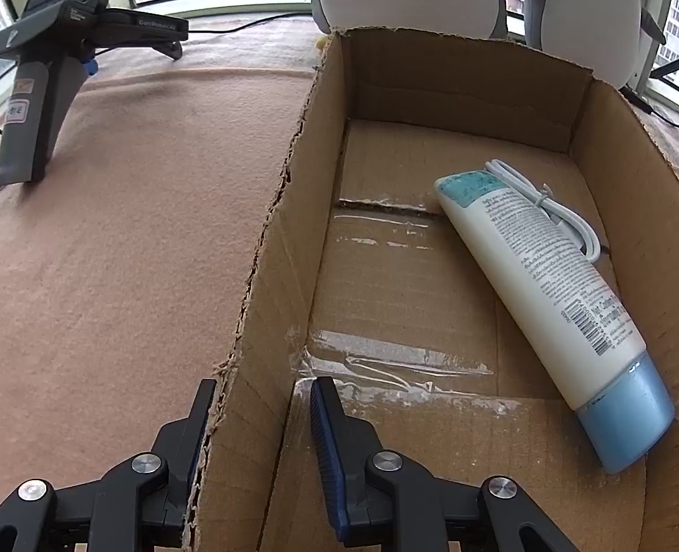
what depth is the spot at x=488, y=25 at
Use a full sentence.
From the viewpoint of this photo, the spot at x=488, y=25 is 0.27 m away.
Which one's nearer, the spot at x=491, y=481 or the spot at x=114, y=57? Use a full sentence.
The spot at x=491, y=481 and the spot at x=114, y=57 differ in depth, and the closer of them is the spot at x=491, y=481.
Find which of the spot at x=160, y=168 and the spot at x=281, y=429 lies farther from the camera. Use a full sentence.
Of the spot at x=160, y=168 and the spot at x=281, y=429, the more distant from the viewpoint is the spot at x=160, y=168.
Find the depth of the spot at x=182, y=63. Use a full sentence.
Seen from the camera, the spot at x=182, y=63 lies at a depth of 0.30 m.
How far does the camera sit from the spot at x=529, y=483? Use a full sentence.
The photo places the spot at x=529, y=483 at a depth of 0.11 m.
How far is it from the spot at x=182, y=63 over to the spot at x=529, y=483? Use a full sentence.
The real-world distance between the spot at x=182, y=63 and the spot at x=529, y=483 is approximately 0.39 m.
